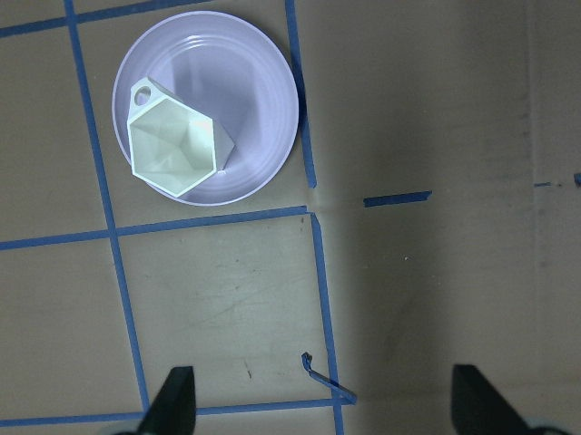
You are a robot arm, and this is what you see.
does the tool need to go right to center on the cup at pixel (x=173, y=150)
Nope
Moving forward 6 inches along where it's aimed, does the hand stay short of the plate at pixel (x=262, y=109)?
Yep
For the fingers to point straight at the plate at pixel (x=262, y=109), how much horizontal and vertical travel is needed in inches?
2 to the left; 6 up
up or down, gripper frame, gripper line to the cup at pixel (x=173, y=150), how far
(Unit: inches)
4 up
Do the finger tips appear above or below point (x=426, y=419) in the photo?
Above
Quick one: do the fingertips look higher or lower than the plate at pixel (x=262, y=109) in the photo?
Lower
